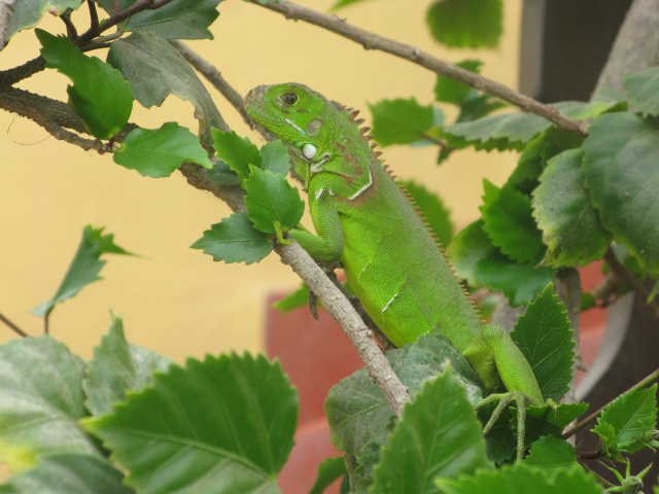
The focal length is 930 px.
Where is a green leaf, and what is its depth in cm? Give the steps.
Location: (370, 401)
Edge pixels: (331, 428), (458, 352)
Size in the image = sqrt((458 - 331)**2 + (428 - 352)**2) = 148 px
Real size ~ 6.5 cm
Distance = focal length * real size / size in the image = 930 * 6.5 / 148 = 40.8 cm
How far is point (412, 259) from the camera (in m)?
0.557
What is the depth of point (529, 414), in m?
0.370
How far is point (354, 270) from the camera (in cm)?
55.6
